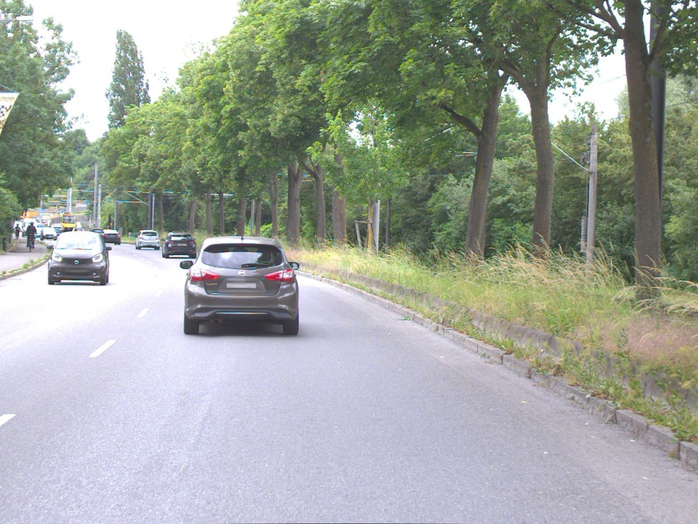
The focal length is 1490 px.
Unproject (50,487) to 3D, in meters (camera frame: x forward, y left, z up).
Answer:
(9.07, 1.82, -1.36)

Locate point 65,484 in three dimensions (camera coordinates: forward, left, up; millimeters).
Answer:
(9263, 1758, -1368)

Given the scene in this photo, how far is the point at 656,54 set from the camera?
2305cm

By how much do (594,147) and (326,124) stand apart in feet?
45.4

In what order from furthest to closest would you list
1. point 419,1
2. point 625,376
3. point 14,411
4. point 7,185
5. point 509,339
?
point 7,185
point 419,1
point 509,339
point 625,376
point 14,411

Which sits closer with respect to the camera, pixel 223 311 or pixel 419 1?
pixel 223 311

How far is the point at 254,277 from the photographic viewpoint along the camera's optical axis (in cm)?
2190

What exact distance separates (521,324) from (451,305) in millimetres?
7287

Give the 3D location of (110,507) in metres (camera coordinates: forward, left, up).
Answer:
(8.50, 1.36, -1.39)

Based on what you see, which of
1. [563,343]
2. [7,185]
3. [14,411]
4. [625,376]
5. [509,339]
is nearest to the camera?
[14,411]

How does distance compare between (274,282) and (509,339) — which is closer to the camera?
(509,339)

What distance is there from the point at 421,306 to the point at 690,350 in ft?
57.4

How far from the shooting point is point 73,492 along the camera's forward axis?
888 cm

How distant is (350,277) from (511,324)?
23592mm

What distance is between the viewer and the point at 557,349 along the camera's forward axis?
16117 millimetres

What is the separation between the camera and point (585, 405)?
1382cm

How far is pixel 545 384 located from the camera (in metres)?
15.9

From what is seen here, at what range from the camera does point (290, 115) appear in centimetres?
6161

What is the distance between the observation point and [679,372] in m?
12.3

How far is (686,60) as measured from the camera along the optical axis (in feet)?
77.9

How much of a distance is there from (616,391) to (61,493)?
5952mm

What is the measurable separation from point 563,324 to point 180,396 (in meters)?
5.29

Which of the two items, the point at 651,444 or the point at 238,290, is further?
the point at 238,290
